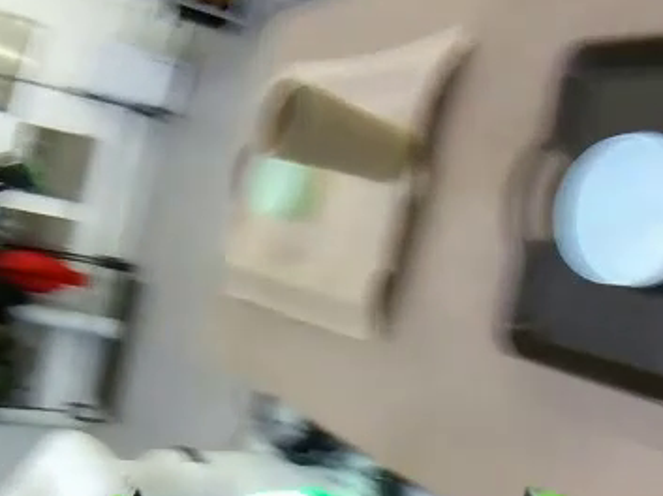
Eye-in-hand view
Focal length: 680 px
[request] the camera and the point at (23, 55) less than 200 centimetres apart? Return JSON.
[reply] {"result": false}
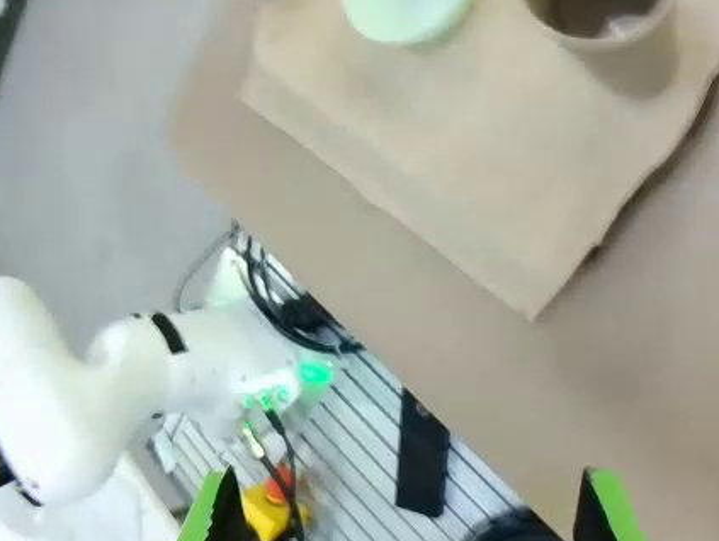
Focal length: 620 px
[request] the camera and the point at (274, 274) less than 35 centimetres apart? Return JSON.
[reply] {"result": false}
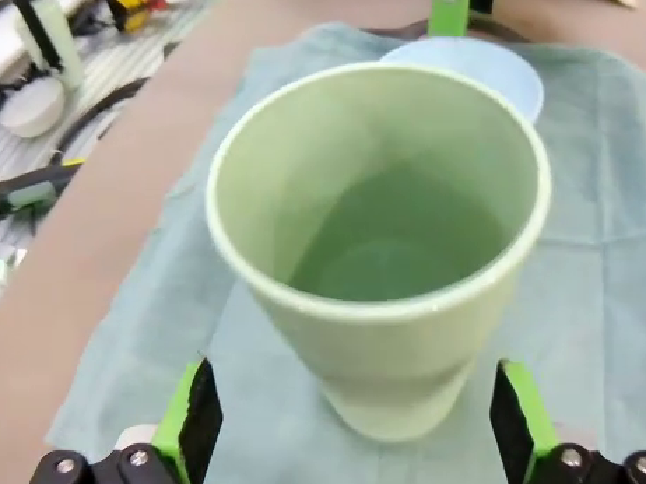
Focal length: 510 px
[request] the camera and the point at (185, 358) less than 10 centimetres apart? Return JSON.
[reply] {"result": false}
